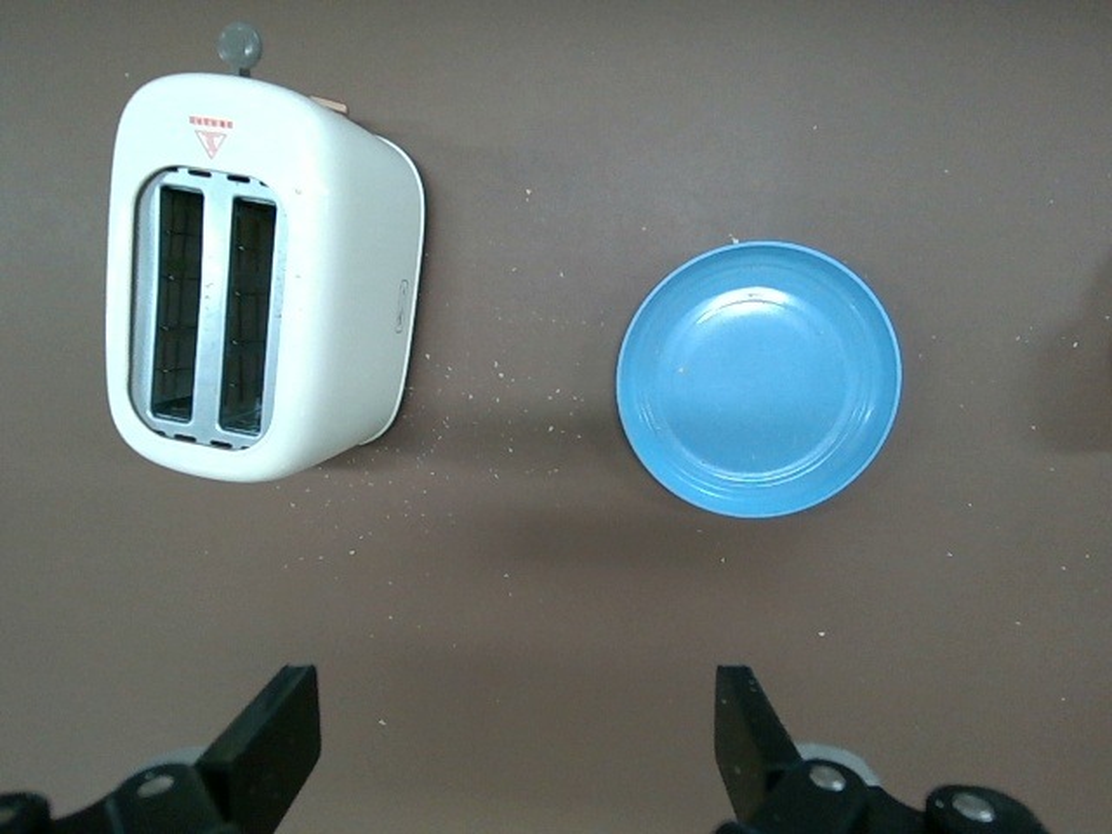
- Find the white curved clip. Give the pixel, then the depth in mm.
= Not in the image
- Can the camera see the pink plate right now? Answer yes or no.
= No
